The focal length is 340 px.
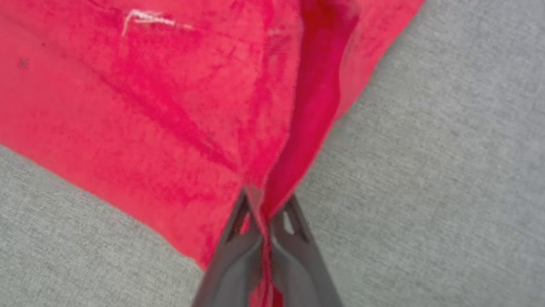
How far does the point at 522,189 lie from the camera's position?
156 mm

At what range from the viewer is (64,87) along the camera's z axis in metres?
0.15

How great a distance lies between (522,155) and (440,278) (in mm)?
69

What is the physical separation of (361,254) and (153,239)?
9.4 cm

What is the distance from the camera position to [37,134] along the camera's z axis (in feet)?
0.50

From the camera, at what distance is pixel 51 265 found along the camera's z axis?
14.9 cm

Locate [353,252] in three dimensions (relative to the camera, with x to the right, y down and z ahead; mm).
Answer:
(36, 44, 149)

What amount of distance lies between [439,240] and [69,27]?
197 mm

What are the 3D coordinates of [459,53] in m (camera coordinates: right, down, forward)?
(0.089, -0.048, 0.164)

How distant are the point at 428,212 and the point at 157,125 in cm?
12.9

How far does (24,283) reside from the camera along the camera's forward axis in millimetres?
149

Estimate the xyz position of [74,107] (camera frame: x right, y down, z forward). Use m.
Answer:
(-0.091, -0.021, 0.152)

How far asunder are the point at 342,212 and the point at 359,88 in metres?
0.06

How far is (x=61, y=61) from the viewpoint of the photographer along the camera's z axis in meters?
0.15

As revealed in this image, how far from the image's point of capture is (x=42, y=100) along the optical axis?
15.2 centimetres

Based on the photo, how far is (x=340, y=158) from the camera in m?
0.15

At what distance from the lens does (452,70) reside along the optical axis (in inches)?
6.38

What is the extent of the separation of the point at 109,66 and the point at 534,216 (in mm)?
209
